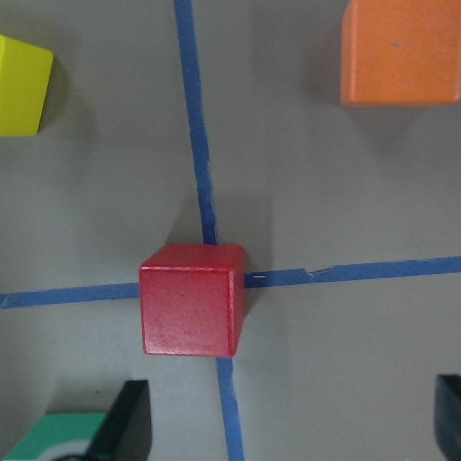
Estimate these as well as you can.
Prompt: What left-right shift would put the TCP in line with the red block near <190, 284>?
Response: Best guess: 4.4 cm left.

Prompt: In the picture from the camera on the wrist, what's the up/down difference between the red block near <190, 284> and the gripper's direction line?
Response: Around 1.9 cm up, I think.

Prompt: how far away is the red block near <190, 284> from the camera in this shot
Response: Roughly 23.0 cm from the viewpoint.

